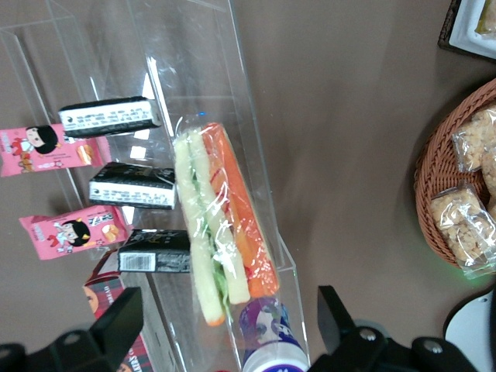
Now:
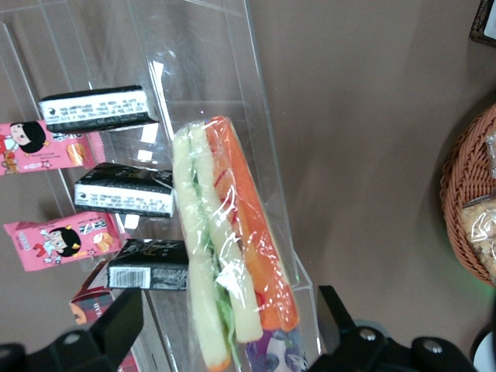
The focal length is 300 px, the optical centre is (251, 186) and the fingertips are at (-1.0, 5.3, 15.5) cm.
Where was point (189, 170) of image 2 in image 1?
[189, 169]
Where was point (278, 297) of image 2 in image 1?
[262, 270]
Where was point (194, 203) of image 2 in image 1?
[193, 196]
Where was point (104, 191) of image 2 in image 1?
[114, 188]
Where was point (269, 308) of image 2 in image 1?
[255, 279]
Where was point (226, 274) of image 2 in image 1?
[220, 252]
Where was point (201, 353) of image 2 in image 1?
[202, 311]
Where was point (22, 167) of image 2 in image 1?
[36, 167]
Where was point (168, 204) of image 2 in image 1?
[170, 198]
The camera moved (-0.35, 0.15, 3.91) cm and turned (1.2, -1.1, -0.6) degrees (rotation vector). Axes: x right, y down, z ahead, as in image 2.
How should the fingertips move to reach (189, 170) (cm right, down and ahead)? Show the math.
Match in image 1: (189, 169)
Lens distortion: small
With the camera's turn undone = (189, 169) rotated by (-1.2, 1.1, 0.6) degrees = (195, 175)
Shift in x = 195 - 189 = 6 px, too small to triangulate
Depth ≈ 18.9 cm
Right of the camera = (x - centre x) × depth / focal length = (189 - 251) × 18.9 / 300 = -3.9 cm
Down from the camera = (y - centre y) × depth / focal length = (170 - 186) × 18.9 / 300 = -1.0 cm
From the fingertips = (right, down, depth) - fingertips = (-3.9, -1.0, 18.9) - (-1.0, 5.3, 15.5) = (-2.9, -6.3, 3.4) cm
Would the fingertips close on that exact spot? no
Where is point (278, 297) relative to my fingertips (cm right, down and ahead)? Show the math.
Match in image 1: (262, 270)
Lens distortion: small
With the camera's turn undone = (262, 270) rotated by (-1.2, 1.1, 0.6) degrees = (267, 277)
Shift in y = 277 - 297 = -20 px
Pixels from centre = 277 - 186 = 91 px
Depth = (focal length × move down - pixels from centre × move ahead) / shift = (300 × 0.15 - 91 × 3.91) / (-20) = (45 - 355.81) / (-20) = -310.81 / (-20) = 15.5 cm
Right of the camera = (x - centre x) × depth / focal length = (278 - 251) × 15.5 / 300 = 1.4 cm
Down from the camera = (y - centre y) × depth / focal length = (297 - 186) × 15.5 / 300 = 5.7 cm
From the fingertips = (right, down, depth) - fingertips = (1.4, 5.7, 15.5) - (-1.0, 5.3, 15.5) = (2.4, 0.4, 0.0) cm
Would the fingertips close on that exact spot? maybe
